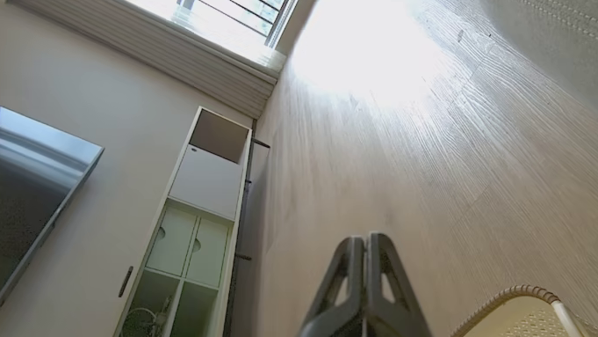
From where the picture was taken, the spot at pixel (x=363, y=196) is about 1.27 m away.
The camera sees the spot at pixel (x=42, y=118) at a depth of 2.64 m.
Along the camera's viewing axis, the spot at pixel (x=385, y=69) is 1.49 m out.
Taking depth into account, the spot at pixel (x=363, y=196) and the spot at pixel (x=25, y=28) are 3.14 m apart.
The range from the camera to the spot at pixel (x=139, y=47) is 3.61 m.
